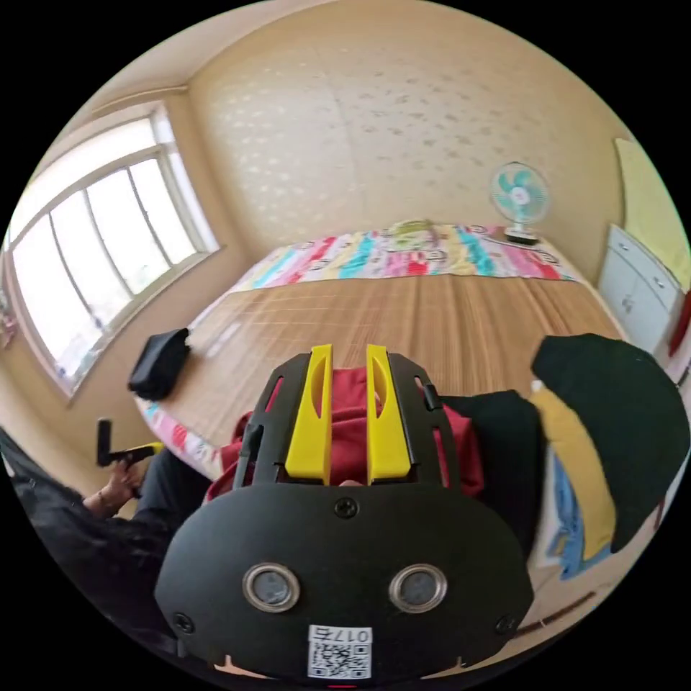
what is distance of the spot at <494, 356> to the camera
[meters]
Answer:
0.465 m
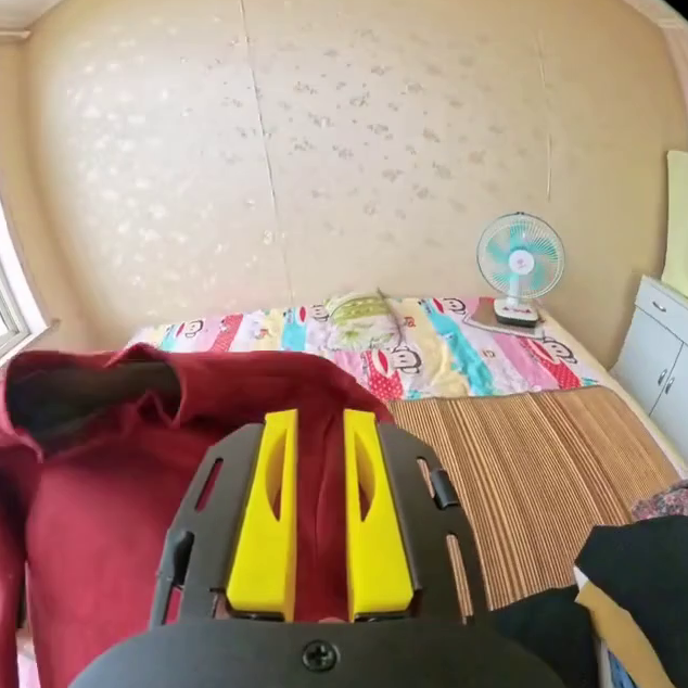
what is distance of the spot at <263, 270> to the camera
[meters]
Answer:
1.623 m
